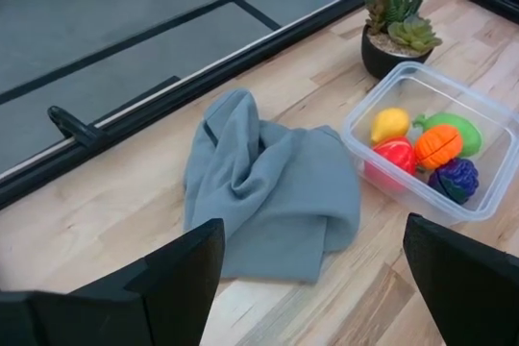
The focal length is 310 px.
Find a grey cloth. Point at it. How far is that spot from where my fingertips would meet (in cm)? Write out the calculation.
Where the fingertips would meet: pixel (312, 230), depth ≈ 11.0 cm
Grey cloth: pixel (271, 177), depth ≈ 29.3 cm
Forward = object depth - fingertip depth = 29.3 - 11.0 = 18.3 cm
Right of the fingertips ≈ -2.2 cm
Down from the fingertips ≈ -1.8 cm
Distance = √(forward² + right² + down²) = √(18.3² + (-2.2)² + (-1.8)²) = 18.5 cm
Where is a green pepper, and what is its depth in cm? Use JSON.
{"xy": [441, 118], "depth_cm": 37.6}
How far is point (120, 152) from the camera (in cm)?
37.5
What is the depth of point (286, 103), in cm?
43.7
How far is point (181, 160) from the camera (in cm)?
37.4
